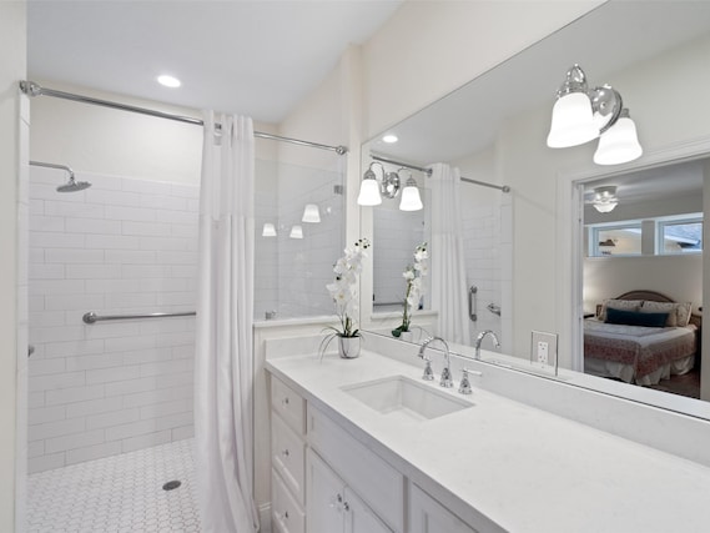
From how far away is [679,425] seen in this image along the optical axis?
0.81 meters

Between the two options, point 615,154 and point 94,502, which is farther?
point 94,502

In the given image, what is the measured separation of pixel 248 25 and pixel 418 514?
7.60 feet

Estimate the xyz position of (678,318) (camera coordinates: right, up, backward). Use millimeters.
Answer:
(844, -137, -878)

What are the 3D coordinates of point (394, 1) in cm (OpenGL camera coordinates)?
(21, 135, -178)

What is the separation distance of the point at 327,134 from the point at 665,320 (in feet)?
7.09

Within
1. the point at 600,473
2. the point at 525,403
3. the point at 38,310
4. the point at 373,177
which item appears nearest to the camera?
the point at 600,473

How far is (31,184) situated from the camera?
2.41 meters

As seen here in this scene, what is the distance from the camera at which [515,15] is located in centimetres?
124

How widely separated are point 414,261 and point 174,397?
222 cm

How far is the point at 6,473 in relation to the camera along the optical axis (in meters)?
1.22

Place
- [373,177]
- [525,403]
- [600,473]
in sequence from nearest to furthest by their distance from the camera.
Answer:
1. [600,473]
2. [525,403]
3. [373,177]

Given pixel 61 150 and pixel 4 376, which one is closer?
pixel 4 376

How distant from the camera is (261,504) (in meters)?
1.77

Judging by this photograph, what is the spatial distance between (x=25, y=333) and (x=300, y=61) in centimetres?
200

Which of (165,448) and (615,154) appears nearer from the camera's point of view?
(615,154)

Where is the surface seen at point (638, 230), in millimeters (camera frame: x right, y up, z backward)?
(799, 102, -954)

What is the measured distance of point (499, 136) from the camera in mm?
1320

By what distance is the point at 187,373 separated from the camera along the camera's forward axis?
282 centimetres

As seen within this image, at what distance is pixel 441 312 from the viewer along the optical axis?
1.64 m

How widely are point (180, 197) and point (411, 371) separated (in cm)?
228

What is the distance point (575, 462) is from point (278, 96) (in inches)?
113

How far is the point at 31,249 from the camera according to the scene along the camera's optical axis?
2.38m
